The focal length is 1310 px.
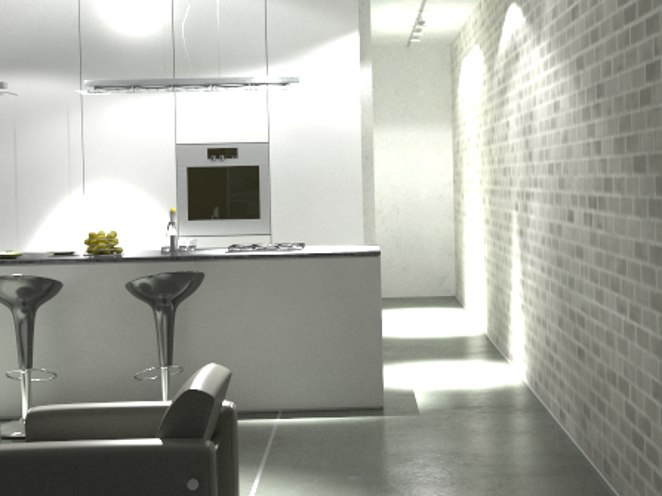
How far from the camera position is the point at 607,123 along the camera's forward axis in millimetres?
5820

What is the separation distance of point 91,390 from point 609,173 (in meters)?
3.79

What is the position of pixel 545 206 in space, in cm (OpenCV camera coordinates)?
(130, -25, 787)

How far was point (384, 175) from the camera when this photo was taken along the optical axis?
51.3ft

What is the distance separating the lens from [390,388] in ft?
29.4

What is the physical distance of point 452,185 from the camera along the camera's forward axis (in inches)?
616

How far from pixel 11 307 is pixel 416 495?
9.56 feet

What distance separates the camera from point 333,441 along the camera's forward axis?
7200 millimetres

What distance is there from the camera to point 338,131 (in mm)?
9952

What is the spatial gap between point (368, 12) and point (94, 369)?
3.96 metres

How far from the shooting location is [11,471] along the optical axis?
4.52 m

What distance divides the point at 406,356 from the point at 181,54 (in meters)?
2.97

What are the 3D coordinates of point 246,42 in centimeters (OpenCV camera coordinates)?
(-64, -156, 994)

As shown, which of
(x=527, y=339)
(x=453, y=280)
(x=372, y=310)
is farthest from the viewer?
(x=453, y=280)

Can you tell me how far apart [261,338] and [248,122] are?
7.81 ft

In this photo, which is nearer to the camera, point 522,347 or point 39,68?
point 522,347

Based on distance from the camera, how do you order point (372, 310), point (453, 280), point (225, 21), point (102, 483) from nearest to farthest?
point (102, 483) < point (372, 310) < point (225, 21) < point (453, 280)

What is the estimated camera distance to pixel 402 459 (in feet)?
22.0

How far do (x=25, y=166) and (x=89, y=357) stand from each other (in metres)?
2.40

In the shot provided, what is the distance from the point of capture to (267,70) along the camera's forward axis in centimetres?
1003

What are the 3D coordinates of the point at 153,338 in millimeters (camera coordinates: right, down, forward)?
(-1086, 552, 8152)

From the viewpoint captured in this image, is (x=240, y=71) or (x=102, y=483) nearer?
(x=102, y=483)

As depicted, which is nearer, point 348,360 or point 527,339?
point 348,360
